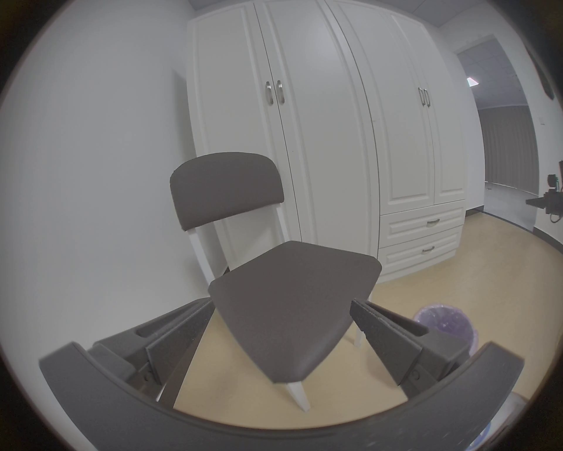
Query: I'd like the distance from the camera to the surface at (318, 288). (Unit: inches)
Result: The depth is 12.8 in.
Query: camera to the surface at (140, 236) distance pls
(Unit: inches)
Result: Close to 18.2 in.
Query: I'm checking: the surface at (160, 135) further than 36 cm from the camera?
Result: yes
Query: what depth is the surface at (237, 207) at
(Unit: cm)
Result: About 47.1 cm.
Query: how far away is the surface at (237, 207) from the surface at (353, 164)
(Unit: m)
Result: About 0.513 m.
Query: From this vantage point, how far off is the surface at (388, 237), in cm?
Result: 69.6 cm.
